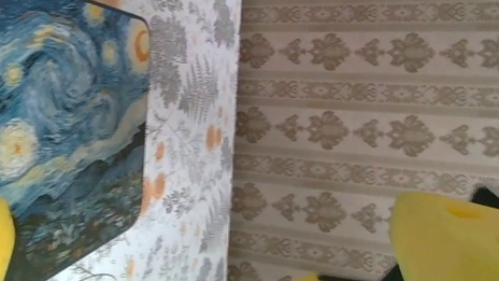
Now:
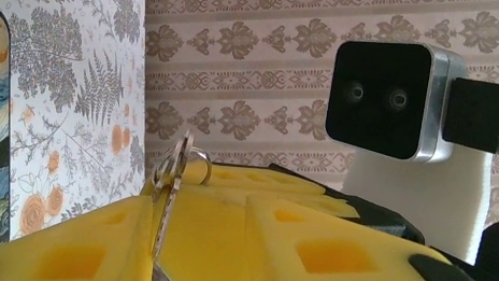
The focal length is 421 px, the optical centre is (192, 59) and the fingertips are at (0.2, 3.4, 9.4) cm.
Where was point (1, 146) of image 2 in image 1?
[141, 128]
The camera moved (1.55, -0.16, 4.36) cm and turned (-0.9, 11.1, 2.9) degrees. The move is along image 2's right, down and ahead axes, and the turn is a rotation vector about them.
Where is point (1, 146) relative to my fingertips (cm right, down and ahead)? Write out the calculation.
In image 1: (141, 128)
Lens distortion: small
Corrected for the turn = (141, 128) rotated by (0.9, -11.1, -2.9) degrees = (59, 129)
Parallax in x = 59 - 1 = 58 px
Pixels from centre = 59 - 192 = -133 px
Depth = (focal length * move right - pixels from centre * move ahead) / parallax = (421 * 1.55 - (-133) * 4.36) / 58 = (652.55 - (-579.88)) / 58 = 1232.43 / 58 = 21.2 cm
Right of the camera = (x - centre x) * depth / focal length = (1 - 192) * 21.2 / 421 = -9.6 cm
Down from the camera = (y - centre y) * depth / focal length = (146 - 59) * 21.2 / 421 = 4.4 cm
From the fingertips = (right, down, depth) - fingertips = (-9.6, 4.4, 21.2) - (0.2, 3.4, 9.4) = (-9.8, 1.0, 11.8) cm
If I closed now, would that point be between the fingertips? no
